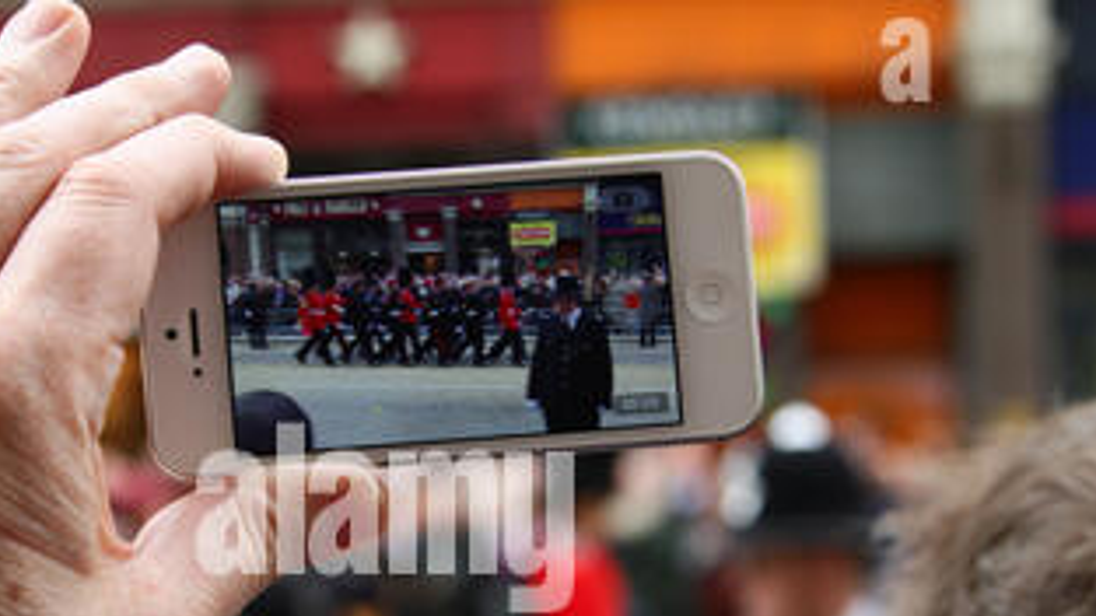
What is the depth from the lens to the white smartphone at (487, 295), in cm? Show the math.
Edges: (139, 338), (758, 295)
True size across the view ≈ 36.5 cm
Apparent size = √((758 − 139)² + (338 − 295)²) = 620 px
Focal length ≈ 1850 px
Distance = focal length × true size / apparent size = 1850 × 36.5 / 620 = 108.9 cm
